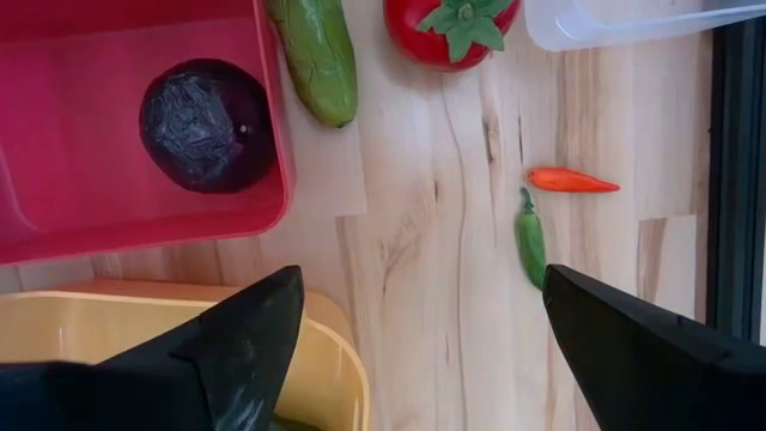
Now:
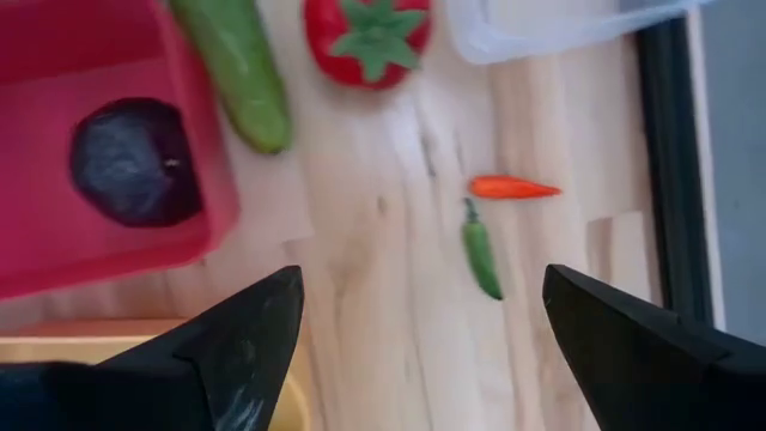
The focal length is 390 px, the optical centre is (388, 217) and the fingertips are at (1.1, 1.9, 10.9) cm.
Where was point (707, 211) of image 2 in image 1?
out of view
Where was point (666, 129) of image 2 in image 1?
[736, 131]
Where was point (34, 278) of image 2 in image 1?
[92, 235]
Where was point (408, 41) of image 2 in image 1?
[495, 21]
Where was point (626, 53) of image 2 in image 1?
[703, 49]
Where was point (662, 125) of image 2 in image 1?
[731, 123]
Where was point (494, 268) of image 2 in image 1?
[543, 261]
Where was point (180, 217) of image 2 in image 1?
[243, 185]
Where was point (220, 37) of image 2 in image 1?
[301, 3]
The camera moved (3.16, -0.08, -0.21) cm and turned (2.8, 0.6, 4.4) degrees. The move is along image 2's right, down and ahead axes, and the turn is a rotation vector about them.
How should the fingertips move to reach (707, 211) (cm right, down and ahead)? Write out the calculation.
In image 1: out of view, so can't triangulate
Estimated depth ≈ 25.2 cm
Right of the camera ≈ 21.0 cm
Down from the camera ≈ -0.4 cm
Offset = (right, down, depth) - fingertips = (21.0, -0.4, 25.2) - (1.1, 1.9, 10.9) = (19.9, -2.3, 14.3) cm
Would the fingertips close on that exact spot? no
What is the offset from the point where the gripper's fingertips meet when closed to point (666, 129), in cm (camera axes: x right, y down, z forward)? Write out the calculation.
In image 1: (736, 131)
Lens distortion: small
With the camera's turn undone = (736, 131) rotated by (-2.8, -0.6, -4.4) degrees = (718, 126)
Shift in x = 718 - 666 = 52 px
Pixels from centre = 718 - 388 = 330 px
Depth = (focal length × move right - pixels from centre × move ahead) / shift = (390 × 3.16 - 330 × (-0.21)) / 52 = (1232.4 - (-69.3)) / 52 = 1301.7 / 52 = 25.0 cm
Right of the camera ≈ 18.1 cm
Down from the camera ≈ -5.7 cm
Offset = (right, down, depth) - fingertips = (18.1, -5.7, 25.0) - (1.1, 1.9, 10.9) = (17.0, -7.6, 14.1) cm
Would the fingertips close on that exact spot? no
